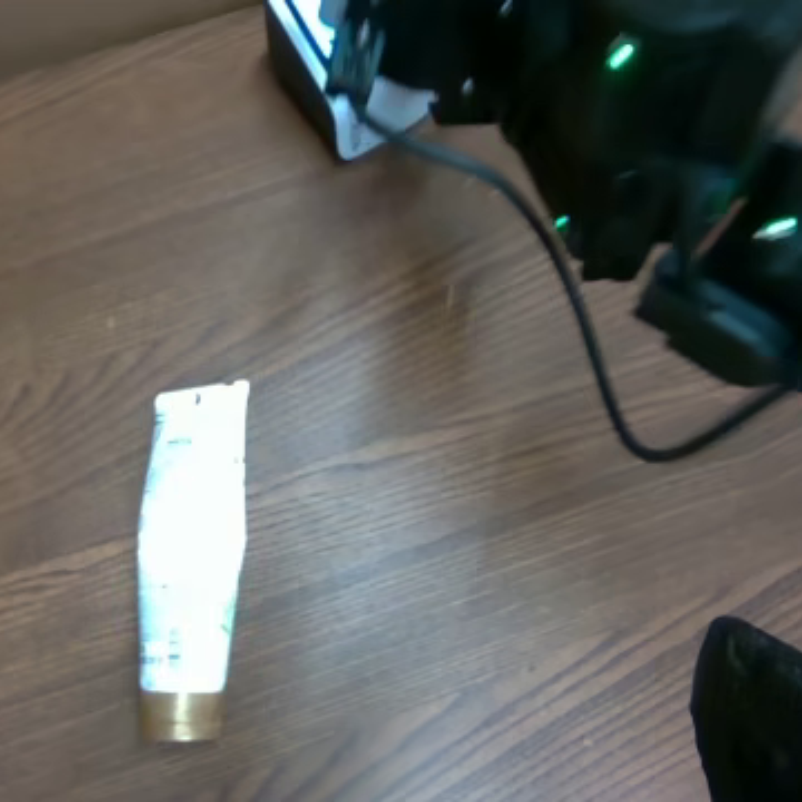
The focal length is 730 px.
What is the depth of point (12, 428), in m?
0.496
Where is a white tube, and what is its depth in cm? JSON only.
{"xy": [192, 504], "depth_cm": 44.7}
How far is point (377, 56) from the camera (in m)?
0.318
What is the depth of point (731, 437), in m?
0.490
